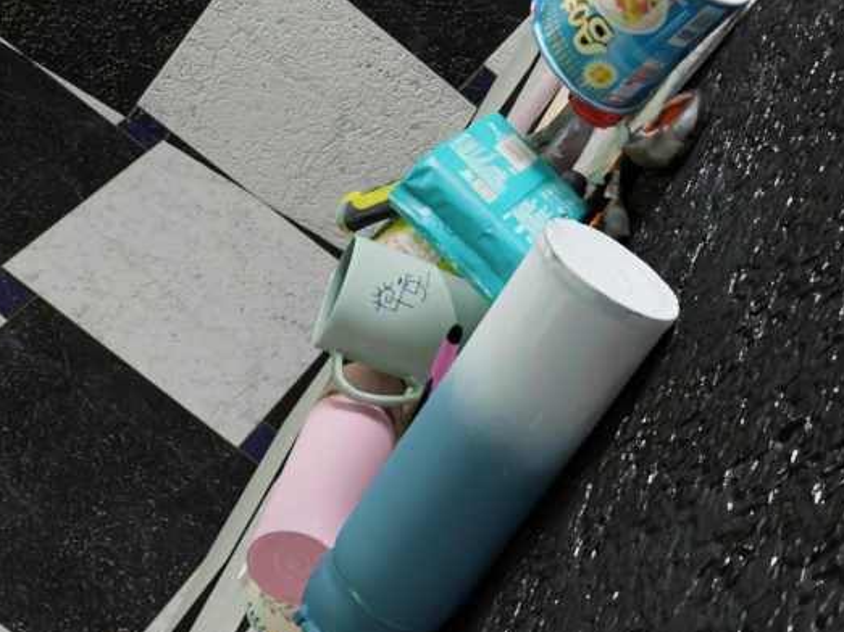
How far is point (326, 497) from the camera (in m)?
0.977
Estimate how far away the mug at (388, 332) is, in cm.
103.2
